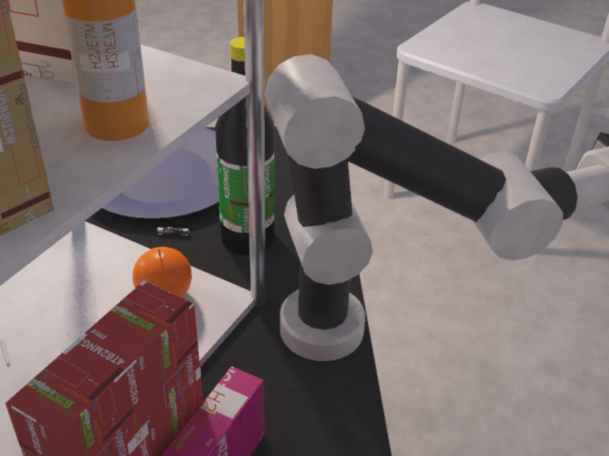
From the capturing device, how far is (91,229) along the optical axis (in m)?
1.090

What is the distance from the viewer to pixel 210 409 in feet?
2.474

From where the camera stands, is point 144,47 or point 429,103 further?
point 429,103

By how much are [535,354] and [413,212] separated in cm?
57.1

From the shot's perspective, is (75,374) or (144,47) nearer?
(75,374)

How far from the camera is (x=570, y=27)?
3.172 m

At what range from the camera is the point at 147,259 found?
0.944 meters

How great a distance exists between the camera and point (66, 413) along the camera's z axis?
59.0cm

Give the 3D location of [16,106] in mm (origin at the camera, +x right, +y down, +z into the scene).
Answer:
(-206, -87, 552)

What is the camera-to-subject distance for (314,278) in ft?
2.767

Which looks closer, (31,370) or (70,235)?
(31,370)

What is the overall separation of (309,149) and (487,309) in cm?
125.7

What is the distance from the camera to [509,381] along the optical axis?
5.594 feet

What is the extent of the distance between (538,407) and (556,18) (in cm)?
210.0

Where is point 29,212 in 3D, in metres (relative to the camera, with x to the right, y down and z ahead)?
(-0.215, -0.012, 0.604)

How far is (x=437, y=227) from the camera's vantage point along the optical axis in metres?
2.122

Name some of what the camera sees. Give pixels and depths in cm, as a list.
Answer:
- battery (173, 231): 109.6 cm

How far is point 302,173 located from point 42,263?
442mm
